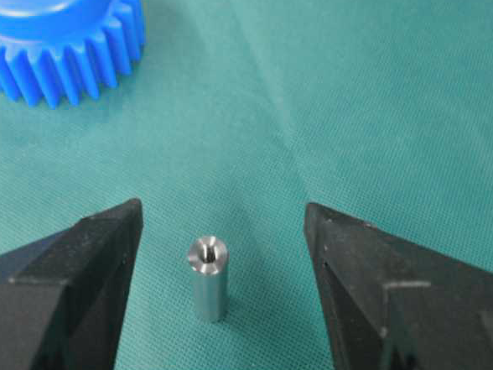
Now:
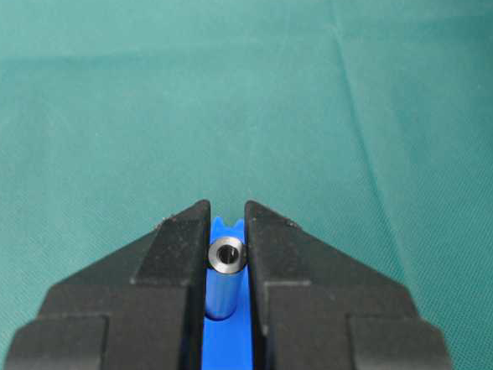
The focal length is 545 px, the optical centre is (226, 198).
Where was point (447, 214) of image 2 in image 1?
out of view
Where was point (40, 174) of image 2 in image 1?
out of view
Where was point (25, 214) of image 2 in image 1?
out of view
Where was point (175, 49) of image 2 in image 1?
out of view
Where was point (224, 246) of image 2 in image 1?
moved
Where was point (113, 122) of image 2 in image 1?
out of view
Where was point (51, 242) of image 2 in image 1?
out of view
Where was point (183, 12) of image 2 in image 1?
out of view
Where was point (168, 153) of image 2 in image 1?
out of view
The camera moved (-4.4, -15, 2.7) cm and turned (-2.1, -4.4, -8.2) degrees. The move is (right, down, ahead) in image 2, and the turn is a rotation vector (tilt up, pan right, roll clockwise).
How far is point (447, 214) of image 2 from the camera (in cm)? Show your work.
Same point in image 1: out of view, so can't triangulate
Depth ≈ 26.1 cm
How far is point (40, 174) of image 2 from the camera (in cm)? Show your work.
Same point in image 1: out of view, so can't triangulate
Depth ≈ 26.9 cm
